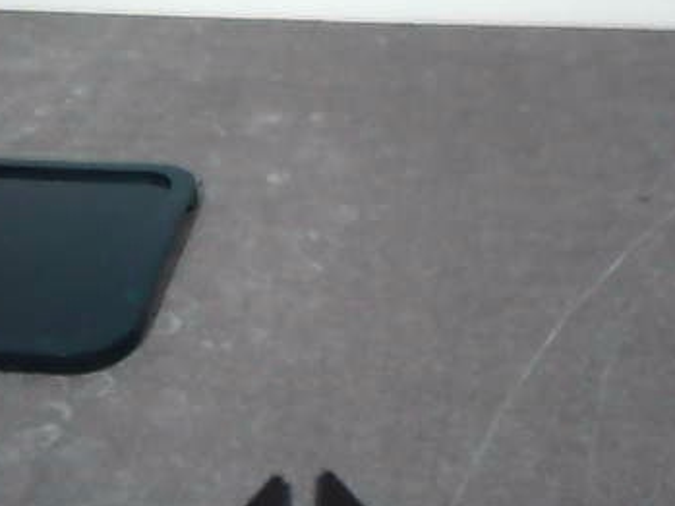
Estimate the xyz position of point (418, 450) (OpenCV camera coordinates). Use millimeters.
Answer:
(27, 67, 291)

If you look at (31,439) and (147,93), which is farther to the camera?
(147,93)

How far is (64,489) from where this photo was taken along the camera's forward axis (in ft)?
0.888

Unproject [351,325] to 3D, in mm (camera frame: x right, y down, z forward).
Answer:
(5, 29, 351)

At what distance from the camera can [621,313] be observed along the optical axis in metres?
0.364

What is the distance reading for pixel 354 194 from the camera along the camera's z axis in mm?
448

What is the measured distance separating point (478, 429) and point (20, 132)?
0.335 metres

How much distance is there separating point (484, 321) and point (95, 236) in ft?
0.588

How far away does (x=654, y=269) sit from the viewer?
1.294ft

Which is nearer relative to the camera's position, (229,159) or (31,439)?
(31,439)

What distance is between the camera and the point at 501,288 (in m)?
0.377

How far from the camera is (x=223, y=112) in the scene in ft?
1.752

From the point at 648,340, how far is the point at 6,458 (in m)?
0.243

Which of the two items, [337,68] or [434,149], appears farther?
[337,68]

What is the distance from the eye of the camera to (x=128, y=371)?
321 mm

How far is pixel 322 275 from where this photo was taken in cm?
38.2

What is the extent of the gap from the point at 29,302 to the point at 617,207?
28.3 cm
